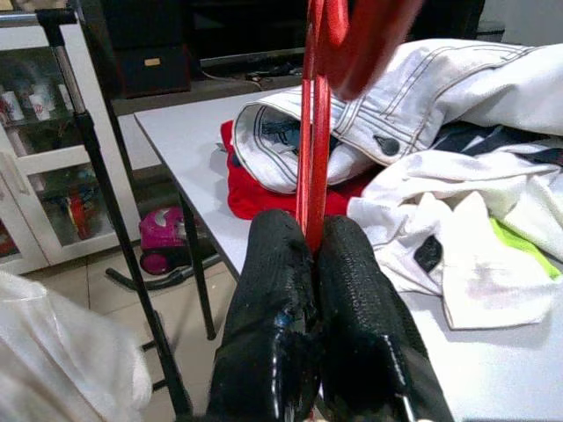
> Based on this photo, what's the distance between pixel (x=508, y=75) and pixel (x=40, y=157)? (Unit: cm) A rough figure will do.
124 centimeters
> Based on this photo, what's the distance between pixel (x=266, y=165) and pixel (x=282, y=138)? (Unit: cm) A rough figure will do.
4 centimeters
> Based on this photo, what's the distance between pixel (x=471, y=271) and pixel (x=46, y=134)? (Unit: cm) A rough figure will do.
124 centimeters
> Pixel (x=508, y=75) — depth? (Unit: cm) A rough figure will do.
31 centimeters
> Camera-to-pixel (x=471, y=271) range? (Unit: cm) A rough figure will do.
26 centimeters
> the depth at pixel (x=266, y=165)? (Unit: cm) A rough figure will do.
36 centimeters
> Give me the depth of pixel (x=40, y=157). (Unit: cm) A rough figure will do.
111 centimeters
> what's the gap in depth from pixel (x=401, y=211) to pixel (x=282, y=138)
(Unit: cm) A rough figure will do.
9 centimeters
